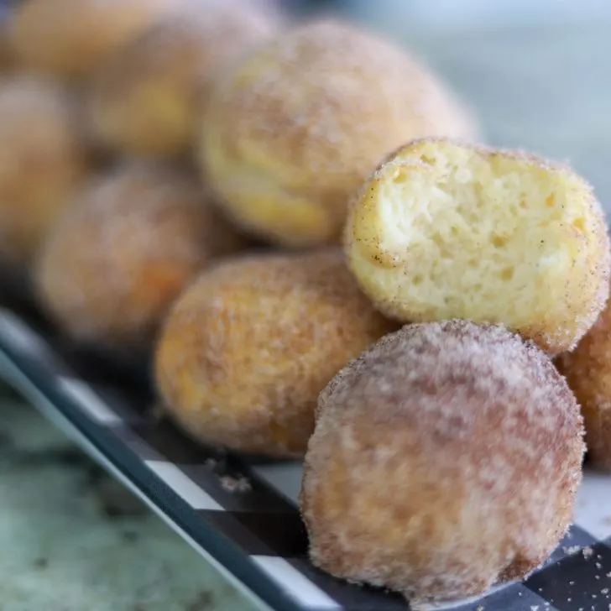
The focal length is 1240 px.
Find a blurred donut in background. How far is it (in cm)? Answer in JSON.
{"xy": [316, 126], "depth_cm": 20.1}
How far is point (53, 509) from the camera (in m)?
0.193
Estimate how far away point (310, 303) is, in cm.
18.7
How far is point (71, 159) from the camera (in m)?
0.259
